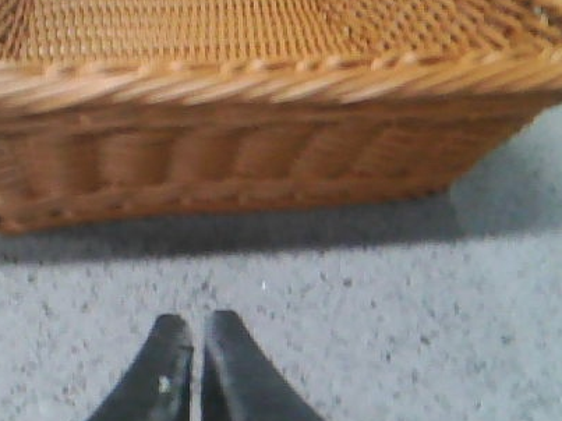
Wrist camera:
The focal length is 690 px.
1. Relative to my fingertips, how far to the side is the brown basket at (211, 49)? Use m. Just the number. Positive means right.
0.013
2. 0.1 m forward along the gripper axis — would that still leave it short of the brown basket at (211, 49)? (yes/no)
yes
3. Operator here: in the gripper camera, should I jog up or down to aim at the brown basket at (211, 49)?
up
